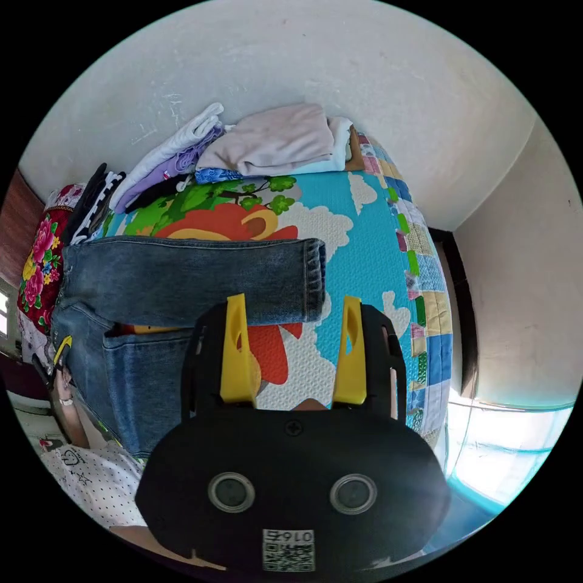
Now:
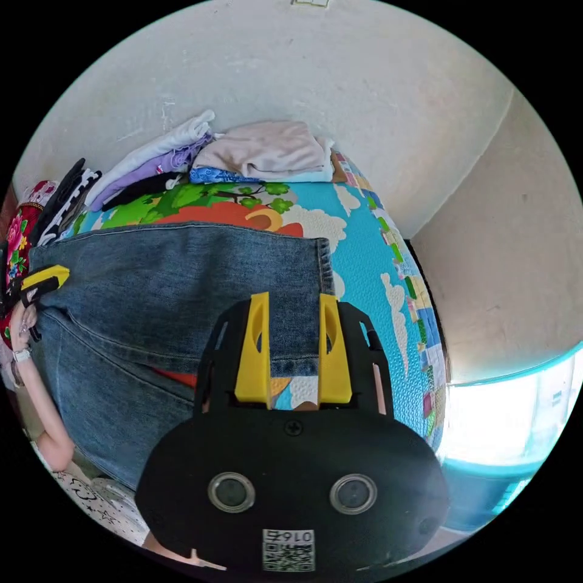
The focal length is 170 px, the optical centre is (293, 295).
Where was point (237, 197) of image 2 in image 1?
[238, 196]
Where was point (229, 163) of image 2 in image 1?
[228, 163]
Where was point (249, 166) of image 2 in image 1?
[246, 163]
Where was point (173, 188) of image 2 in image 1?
[184, 190]
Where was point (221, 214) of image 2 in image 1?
[221, 218]
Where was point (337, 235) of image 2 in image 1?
[338, 239]
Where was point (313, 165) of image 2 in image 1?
[318, 154]
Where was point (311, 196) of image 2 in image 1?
[318, 190]
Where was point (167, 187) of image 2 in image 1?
[178, 189]
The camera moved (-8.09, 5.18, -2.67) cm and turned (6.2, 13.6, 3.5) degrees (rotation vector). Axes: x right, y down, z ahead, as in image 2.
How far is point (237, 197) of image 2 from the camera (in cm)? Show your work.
In image 1: (238, 196)
Lens distortion: too large to triangulate
Estimated depth ≈ 33.9 cm
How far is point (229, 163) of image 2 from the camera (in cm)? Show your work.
In image 1: (228, 163)
Lens distortion: too large to triangulate
Estimated depth ≈ 30.2 cm
